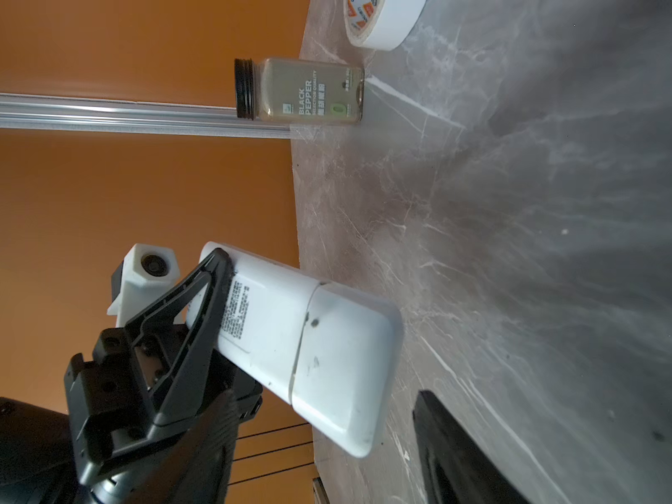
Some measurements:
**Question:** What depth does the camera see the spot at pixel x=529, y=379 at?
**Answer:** 11.3 cm from the camera.

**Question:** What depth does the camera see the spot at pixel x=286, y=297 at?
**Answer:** 13.0 cm from the camera.

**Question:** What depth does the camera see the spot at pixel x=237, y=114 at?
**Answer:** 22.7 cm from the camera.

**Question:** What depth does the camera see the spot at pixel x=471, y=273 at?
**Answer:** 13.8 cm from the camera.

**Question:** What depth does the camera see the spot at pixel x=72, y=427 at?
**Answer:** 13.5 cm from the camera.

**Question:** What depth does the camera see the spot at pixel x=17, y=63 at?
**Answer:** 46.3 cm from the camera.

